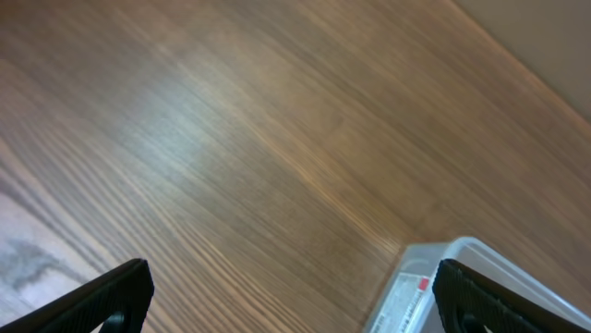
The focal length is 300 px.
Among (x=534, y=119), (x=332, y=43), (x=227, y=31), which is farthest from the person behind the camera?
(x=534, y=119)

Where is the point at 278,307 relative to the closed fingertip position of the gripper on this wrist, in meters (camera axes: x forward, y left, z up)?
(0.234, 0.019, -0.120)

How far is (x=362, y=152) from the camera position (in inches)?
15.16

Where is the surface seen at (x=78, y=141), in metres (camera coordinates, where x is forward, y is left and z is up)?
(0.324, 0.237, 0.028)

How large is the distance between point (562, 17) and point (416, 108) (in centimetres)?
22.1

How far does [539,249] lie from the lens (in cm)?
40.6

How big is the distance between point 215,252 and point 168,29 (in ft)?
0.909

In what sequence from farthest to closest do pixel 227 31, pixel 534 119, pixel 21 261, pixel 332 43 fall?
pixel 534 119
pixel 332 43
pixel 227 31
pixel 21 261

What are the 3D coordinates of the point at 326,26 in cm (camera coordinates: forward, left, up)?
(41.4, -4.2, 19.5)

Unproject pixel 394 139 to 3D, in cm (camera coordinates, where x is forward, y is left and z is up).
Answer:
(39.7, -13.0, 3.8)

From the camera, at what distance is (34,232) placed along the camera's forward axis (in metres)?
0.300

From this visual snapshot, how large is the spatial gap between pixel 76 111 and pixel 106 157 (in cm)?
6.3

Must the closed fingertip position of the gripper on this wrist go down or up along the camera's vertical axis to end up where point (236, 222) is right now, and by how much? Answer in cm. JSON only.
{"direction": "down", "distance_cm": 2.8}

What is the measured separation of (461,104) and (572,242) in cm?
24.9

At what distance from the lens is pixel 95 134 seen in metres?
0.329

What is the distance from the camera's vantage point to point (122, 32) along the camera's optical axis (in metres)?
0.357

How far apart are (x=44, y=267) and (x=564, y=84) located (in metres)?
0.720

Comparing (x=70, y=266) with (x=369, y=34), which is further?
(x=369, y=34)

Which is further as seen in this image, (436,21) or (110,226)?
(436,21)

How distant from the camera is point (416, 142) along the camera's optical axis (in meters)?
0.403

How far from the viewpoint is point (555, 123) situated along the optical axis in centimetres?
45.5

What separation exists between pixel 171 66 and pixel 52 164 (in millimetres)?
167

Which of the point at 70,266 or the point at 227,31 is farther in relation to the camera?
the point at 227,31

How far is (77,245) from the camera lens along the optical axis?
304mm

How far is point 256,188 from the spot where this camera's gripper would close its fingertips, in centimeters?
25.9

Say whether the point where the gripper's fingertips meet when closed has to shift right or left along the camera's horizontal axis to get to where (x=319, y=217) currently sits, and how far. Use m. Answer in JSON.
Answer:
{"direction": "right", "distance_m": 0.028}

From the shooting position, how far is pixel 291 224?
0.350 m
